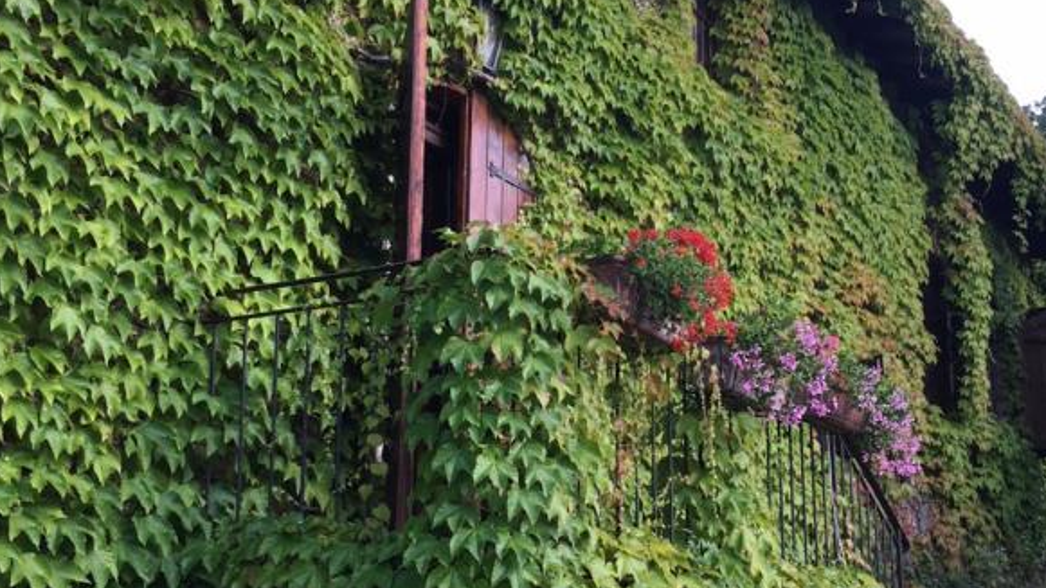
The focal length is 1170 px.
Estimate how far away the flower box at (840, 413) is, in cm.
635.5
